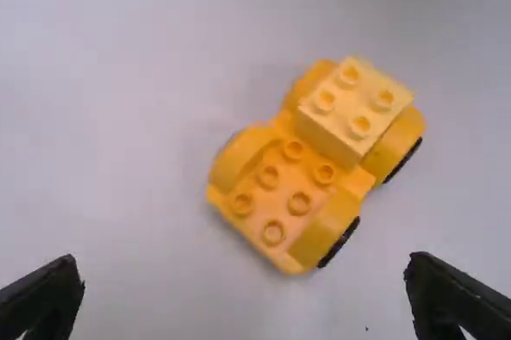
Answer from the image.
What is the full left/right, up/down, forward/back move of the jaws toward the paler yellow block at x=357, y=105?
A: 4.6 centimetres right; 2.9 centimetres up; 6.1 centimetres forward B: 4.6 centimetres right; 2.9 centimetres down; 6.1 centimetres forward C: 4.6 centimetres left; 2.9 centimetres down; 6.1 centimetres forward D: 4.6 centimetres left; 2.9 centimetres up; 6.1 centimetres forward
A
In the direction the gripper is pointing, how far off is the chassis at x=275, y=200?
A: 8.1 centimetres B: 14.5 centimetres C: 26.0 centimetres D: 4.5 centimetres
D
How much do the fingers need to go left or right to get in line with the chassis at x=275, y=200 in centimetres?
1.3 centimetres right
